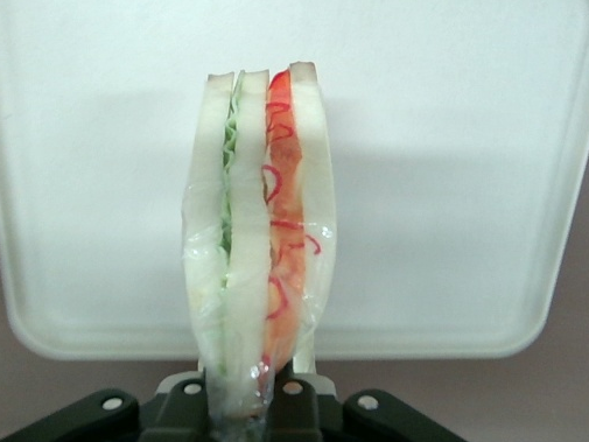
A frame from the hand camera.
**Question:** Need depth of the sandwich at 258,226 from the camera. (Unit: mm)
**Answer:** 134 millimeters

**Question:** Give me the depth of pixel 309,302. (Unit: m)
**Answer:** 0.13 meters

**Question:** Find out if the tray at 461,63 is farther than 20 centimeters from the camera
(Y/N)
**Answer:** Y

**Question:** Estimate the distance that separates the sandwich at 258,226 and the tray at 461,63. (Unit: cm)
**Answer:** 20 centimeters

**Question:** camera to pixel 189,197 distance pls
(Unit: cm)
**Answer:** 14 centimeters

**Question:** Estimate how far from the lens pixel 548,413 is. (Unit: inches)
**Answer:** 15 inches

